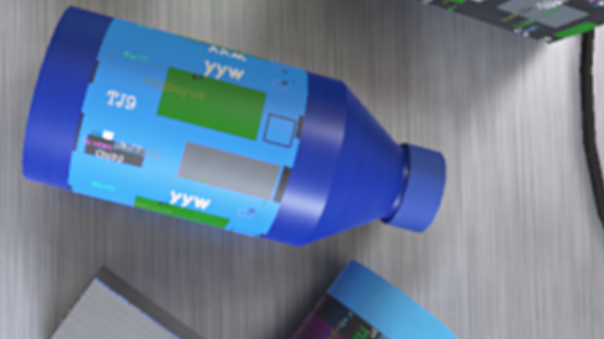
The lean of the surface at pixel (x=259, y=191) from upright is 59 degrees.
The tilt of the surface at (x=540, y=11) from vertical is 0 degrees.
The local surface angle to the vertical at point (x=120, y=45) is 53 degrees.
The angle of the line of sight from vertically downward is 11 degrees.
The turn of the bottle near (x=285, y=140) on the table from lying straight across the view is 14 degrees.
